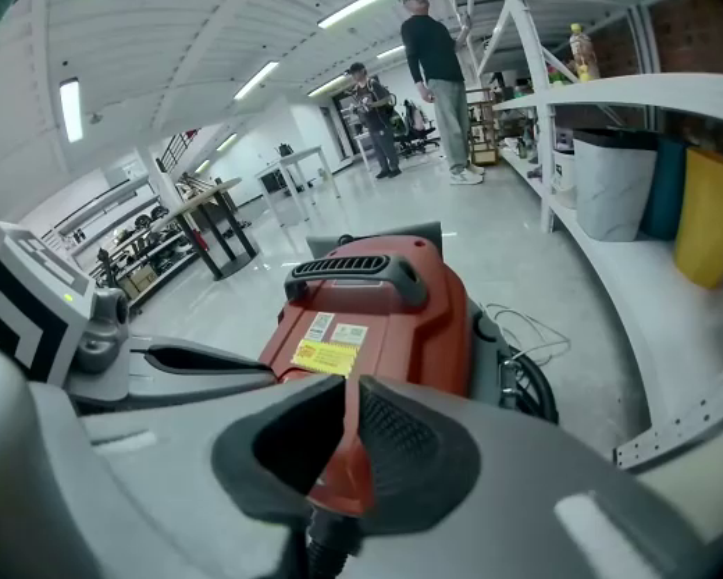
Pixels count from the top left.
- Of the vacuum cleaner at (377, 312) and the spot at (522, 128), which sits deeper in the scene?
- The spot at (522, 128).
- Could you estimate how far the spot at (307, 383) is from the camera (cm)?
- 9.3cm.
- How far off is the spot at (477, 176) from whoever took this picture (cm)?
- 150.5cm.
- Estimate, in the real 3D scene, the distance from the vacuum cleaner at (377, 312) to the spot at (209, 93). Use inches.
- 204.8in.
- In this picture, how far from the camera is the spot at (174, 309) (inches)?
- 66.7in.
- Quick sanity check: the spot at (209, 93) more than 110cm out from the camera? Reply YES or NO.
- YES.
